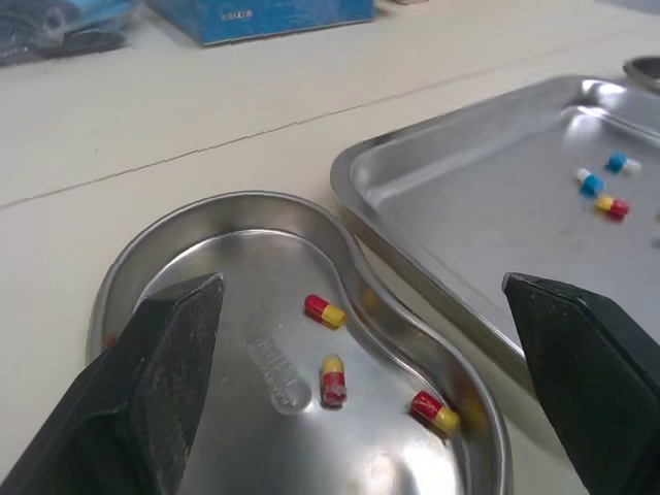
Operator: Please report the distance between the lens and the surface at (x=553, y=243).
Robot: 8.9 inches.
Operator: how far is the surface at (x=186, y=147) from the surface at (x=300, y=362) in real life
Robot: 7.0 inches.
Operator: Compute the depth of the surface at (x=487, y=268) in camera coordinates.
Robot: 8.2 inches.
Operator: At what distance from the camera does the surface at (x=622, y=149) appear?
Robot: 12.3 inches.
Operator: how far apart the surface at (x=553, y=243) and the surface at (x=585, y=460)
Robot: 7.0 inches.
